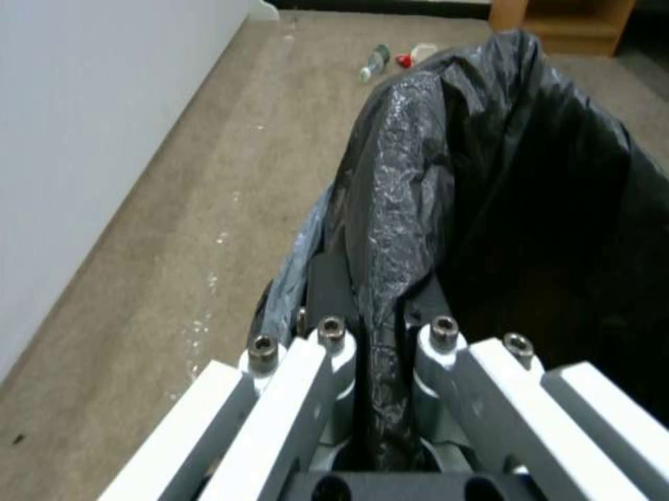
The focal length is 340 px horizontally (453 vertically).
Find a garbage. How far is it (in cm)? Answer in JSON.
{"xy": [380, 58], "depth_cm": 114.9}
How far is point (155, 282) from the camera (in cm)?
63.9
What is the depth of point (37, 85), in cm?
54.0
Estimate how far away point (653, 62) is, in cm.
127.8
